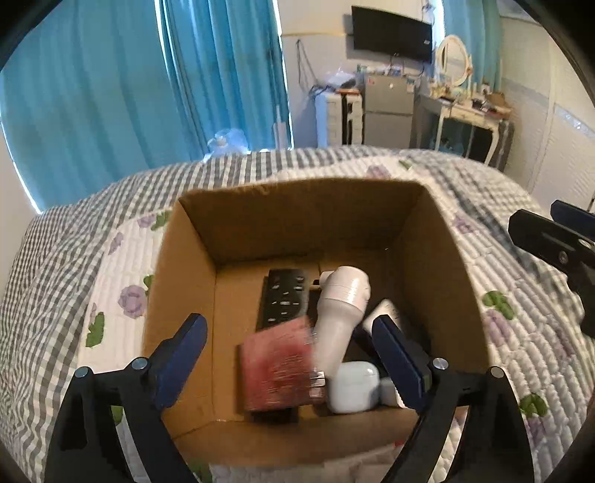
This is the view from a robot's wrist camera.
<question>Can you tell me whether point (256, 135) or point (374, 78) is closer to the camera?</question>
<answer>point (374, 78)</answer>
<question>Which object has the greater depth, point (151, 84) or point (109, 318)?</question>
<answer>point (151, 84)</answer>
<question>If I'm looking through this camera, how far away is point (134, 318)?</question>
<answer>20.9 centimetres</answer>
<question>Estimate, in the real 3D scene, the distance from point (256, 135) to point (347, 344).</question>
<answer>205.9 centimetres</answer>
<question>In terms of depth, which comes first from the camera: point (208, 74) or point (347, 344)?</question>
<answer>point (347, 344)</answer>
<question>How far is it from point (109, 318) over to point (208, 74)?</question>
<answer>203.9 centimetres</answer>
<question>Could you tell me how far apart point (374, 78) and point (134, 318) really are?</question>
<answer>172.2 centimetres</answer>
